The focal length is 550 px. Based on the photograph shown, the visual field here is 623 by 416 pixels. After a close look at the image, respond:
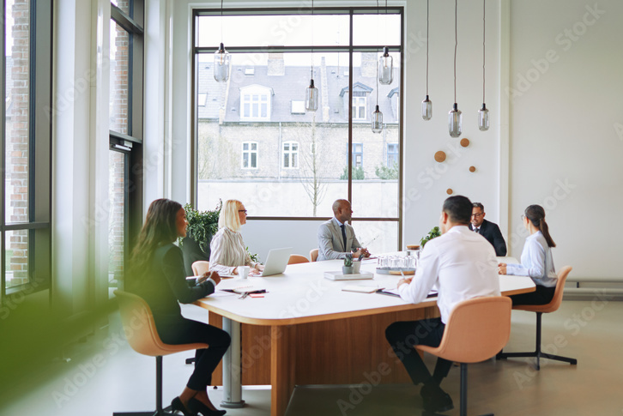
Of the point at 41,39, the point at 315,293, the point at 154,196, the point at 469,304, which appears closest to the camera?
the point at 469,304

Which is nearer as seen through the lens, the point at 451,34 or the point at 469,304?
the point at 469,304

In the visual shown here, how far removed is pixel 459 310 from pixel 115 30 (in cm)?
565

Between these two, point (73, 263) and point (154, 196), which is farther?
point (154, 196)

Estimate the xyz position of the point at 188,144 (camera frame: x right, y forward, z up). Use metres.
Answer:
(-1.72, 7.75, 0.89)

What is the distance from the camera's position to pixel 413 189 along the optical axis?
7.58m

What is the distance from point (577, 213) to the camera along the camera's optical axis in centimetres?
746

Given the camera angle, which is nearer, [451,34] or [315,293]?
[315,293]

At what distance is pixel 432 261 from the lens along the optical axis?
3175 mm

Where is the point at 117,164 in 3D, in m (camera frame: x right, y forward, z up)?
(-2.36, 6.77, 0.53)

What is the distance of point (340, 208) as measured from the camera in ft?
18.1

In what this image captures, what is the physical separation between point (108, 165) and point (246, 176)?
242 cm

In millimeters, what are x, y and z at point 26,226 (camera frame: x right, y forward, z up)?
(-2373, 4610, -158)

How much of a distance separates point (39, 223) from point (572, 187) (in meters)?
6.52

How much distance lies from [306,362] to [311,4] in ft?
17.5

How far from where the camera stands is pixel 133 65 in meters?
7.19

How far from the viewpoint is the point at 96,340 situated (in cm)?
524

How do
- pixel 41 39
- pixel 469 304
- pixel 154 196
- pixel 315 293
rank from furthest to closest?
1. pixel 154 196
2. pixel 41 39
3. pixel 315 293
4. pixel 469 304

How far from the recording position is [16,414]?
3436 mm

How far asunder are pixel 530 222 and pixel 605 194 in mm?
3648

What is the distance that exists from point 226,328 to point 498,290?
1.69 metres

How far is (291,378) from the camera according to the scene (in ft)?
12.4

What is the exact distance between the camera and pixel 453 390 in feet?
13.1
